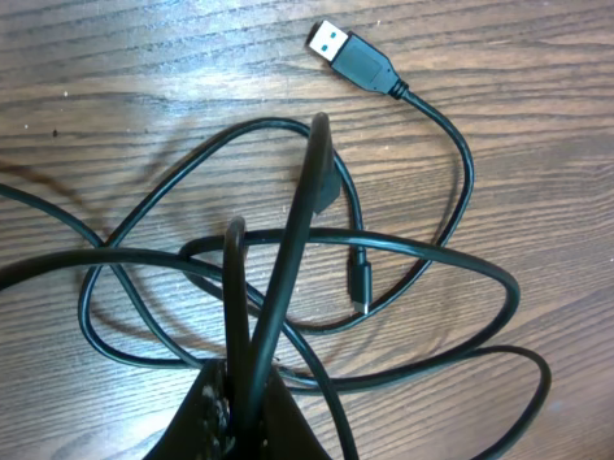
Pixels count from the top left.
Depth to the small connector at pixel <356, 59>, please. 177 mm
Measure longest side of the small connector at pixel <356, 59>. 48 mm
